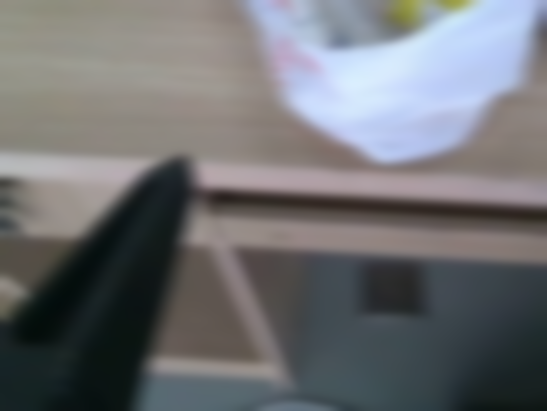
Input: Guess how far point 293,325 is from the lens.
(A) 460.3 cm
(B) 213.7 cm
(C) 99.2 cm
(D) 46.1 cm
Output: C
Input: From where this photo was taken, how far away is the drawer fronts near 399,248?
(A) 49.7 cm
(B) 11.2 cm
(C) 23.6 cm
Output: A
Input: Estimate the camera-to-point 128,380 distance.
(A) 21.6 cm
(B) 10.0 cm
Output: B
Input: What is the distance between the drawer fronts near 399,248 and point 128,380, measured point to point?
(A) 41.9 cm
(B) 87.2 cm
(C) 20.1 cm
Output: A
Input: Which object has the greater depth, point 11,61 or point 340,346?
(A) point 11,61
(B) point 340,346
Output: B
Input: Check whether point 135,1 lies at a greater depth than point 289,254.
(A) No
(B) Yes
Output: A
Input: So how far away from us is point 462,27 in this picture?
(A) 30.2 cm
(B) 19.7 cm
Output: A
